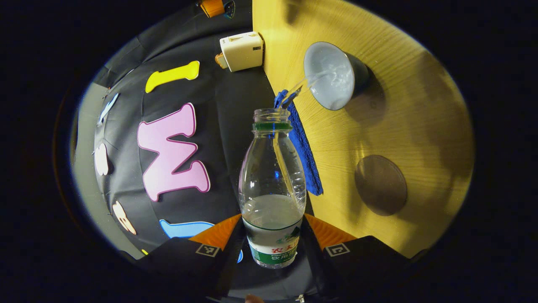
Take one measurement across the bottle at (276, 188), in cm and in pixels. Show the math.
Real span ≈ 5.5 cm
Opposite edges: (238, 188), (305, 188)
Span in the image = 305 - 238 = 67 px
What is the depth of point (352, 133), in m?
0.170
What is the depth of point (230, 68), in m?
0.452
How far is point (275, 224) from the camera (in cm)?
9.6
